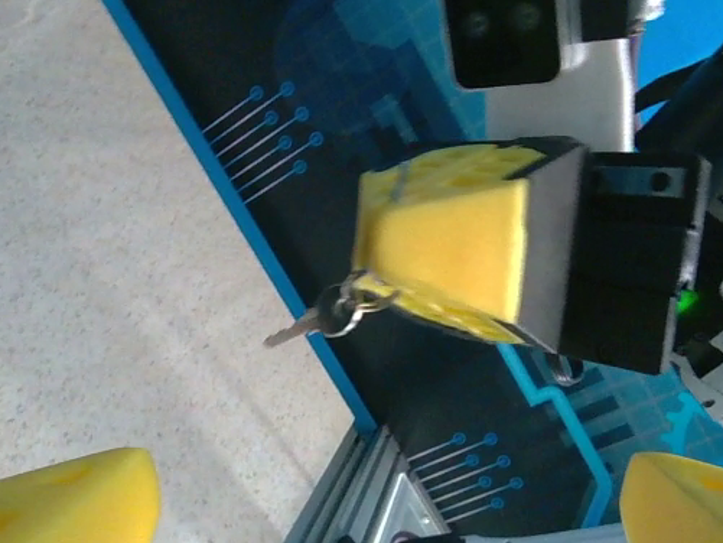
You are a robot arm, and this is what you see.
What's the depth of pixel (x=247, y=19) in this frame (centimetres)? Approx. 72.0 cm.
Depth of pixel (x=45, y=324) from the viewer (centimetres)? Approx. 41.7 cm.
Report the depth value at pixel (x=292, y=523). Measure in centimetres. Approx. 53.7 cm.
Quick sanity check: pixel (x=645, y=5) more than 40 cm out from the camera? Nope.
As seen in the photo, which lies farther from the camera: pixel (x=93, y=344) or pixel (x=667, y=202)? Pixel (x=93, y=344).
